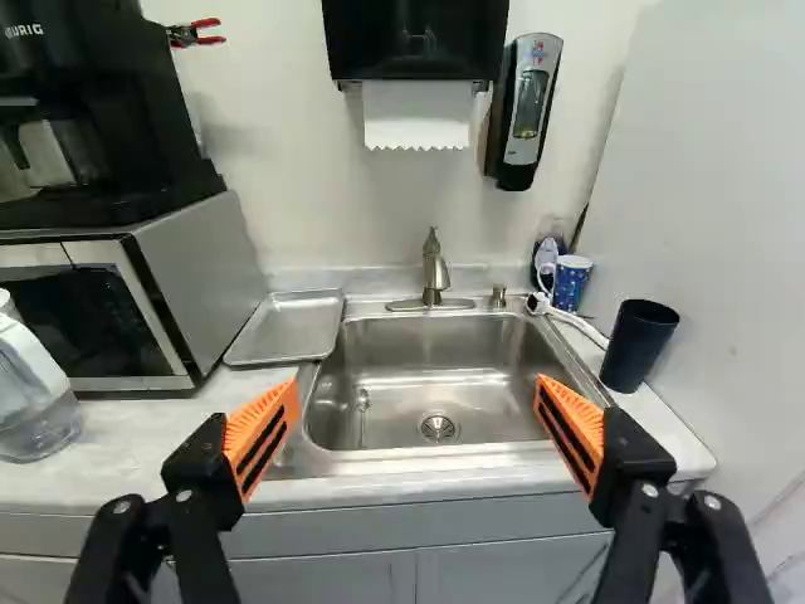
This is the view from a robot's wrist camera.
Query: How much does the dark blue cup at (640,345) measure along its longest side?
Result: It comes to about 182 millimetres.
Query: Please tell me the depth of the paper towel dispenser as seen from the camera.
Result: Somewhere near 475 millimetres.
Query: How far does the camera sit from the microwave?
Result: I'd say 463 millimetres.
